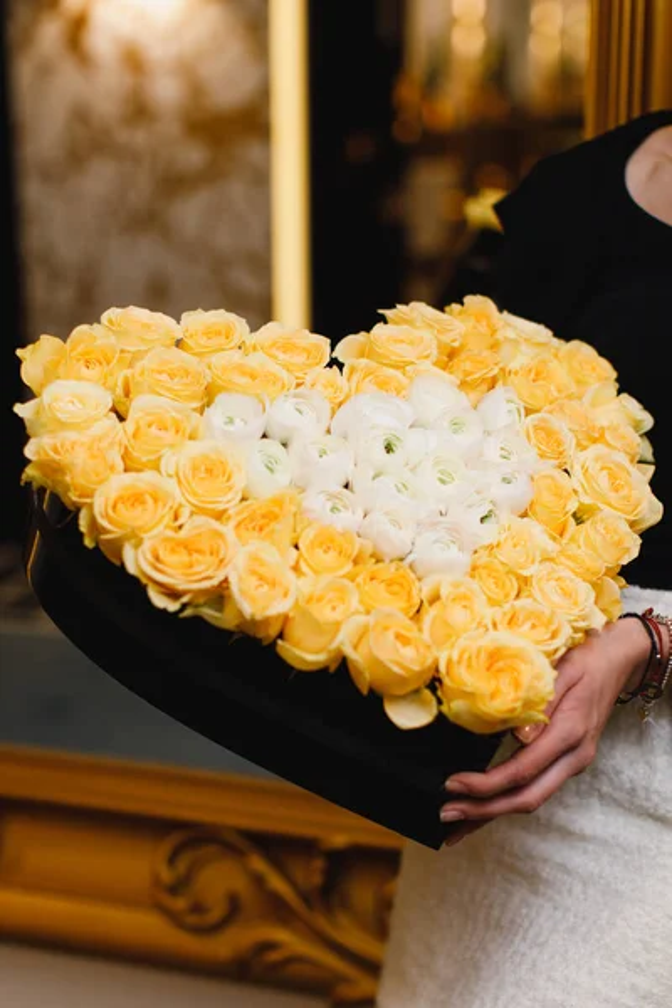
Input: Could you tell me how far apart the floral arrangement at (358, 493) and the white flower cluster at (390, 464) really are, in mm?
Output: About 28 mm apart.
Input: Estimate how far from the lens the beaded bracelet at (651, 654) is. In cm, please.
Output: 107.5 cm, roughly.
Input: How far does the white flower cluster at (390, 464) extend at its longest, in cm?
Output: Roughly 19.6 cm.
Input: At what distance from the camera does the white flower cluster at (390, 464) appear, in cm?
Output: It's roughly 96.7 cm from the lens.
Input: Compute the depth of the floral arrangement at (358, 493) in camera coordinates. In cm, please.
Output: 95.5 cm from the camera.
